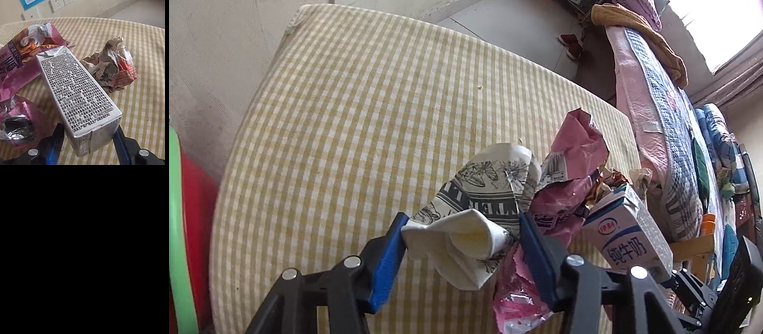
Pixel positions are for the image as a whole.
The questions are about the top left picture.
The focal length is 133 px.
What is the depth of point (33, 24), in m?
0.308
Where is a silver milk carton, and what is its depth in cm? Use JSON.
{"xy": [76, 95], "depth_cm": 9.6}
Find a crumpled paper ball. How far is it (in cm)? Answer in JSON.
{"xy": [113, 68], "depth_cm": 14.5}
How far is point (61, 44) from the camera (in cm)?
15.7
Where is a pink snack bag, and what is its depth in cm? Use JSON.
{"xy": [23, 60], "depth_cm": 14.4}
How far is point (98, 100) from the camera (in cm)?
9.4
